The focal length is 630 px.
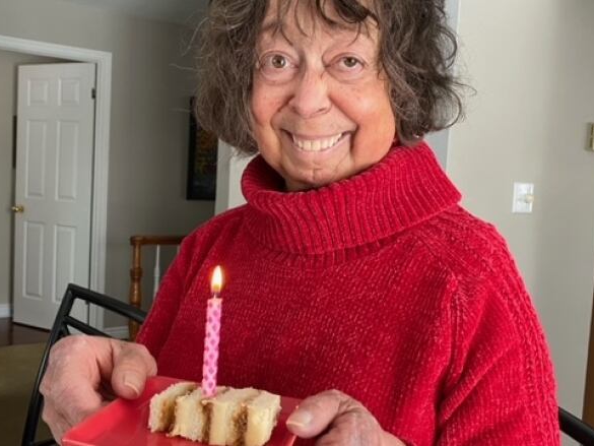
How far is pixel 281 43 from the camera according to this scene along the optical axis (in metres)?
0.71

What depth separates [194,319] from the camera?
0.82 meters

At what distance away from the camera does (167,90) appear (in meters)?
4.79

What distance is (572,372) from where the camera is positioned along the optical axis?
265 centimetres

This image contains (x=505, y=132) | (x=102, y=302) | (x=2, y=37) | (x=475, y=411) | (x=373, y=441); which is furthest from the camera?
(x=2, y=37)

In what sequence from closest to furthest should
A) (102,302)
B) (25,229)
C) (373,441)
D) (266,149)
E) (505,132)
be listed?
(373,441), (266,149), (102,302), (505,132), (25,229)

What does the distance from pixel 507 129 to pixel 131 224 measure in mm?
3086

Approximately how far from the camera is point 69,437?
47 cm

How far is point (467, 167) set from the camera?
7.73 ft

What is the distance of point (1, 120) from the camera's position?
501 centimetres

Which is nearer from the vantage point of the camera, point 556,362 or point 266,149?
point 266,149

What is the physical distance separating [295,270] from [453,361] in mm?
217

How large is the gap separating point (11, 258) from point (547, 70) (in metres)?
4.30

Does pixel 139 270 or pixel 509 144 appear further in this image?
pixel 139 270

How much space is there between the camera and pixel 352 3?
26.5 inches

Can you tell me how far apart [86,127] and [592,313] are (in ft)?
11.3

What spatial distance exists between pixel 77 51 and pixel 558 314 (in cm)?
352

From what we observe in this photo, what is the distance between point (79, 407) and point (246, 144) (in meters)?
0.45

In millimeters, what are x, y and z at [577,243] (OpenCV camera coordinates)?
(1169, 85, 2609)

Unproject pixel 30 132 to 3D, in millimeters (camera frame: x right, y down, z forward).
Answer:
(-1990, -676, 4732)

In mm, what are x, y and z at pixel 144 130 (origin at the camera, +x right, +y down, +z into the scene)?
(-1134, -689, 4702)

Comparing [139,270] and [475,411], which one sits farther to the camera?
[139,270]

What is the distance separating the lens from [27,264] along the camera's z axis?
4850 mm
